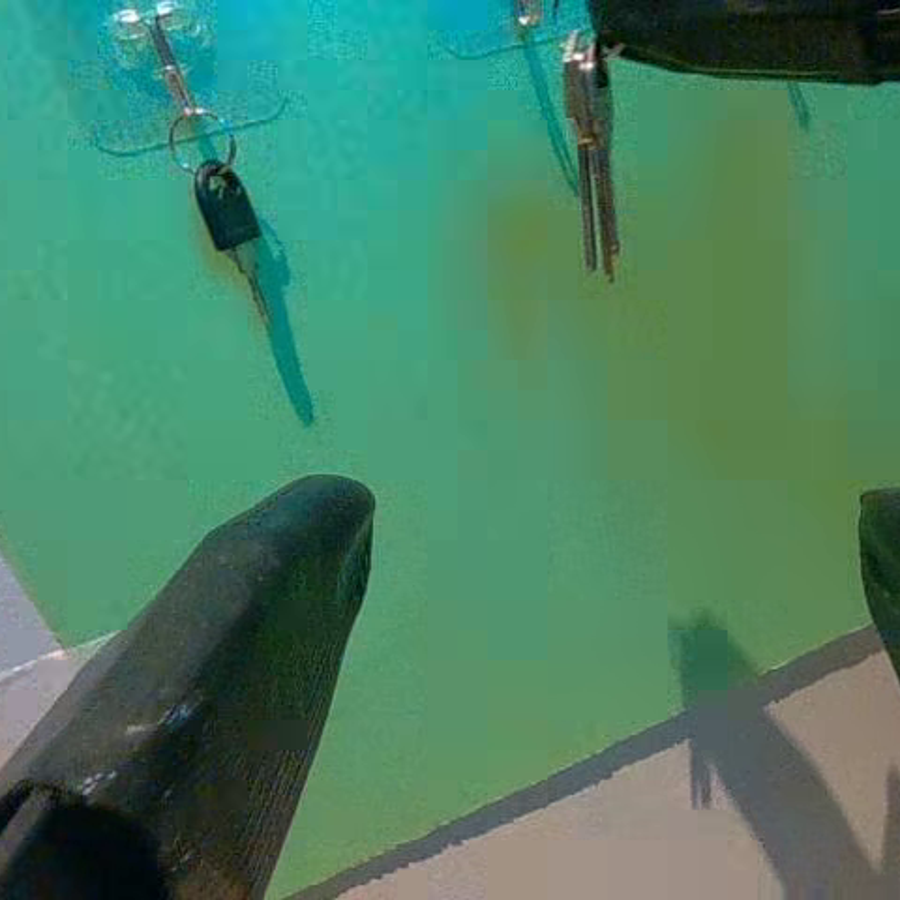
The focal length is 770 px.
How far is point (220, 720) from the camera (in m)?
0.063
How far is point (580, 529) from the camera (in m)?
0.305
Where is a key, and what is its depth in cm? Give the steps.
Pixel: (224, 201)
Endpoints: (207, 161), (269, 316)
Apparent span = √((269 − 207)² + (316 − 161)²) = 167 px
True span ≈ 4.6 cm
Depth = focal length × true span / apparent span = 770 × 4.6 / 167 = 21.2 cm
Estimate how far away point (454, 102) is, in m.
0.232
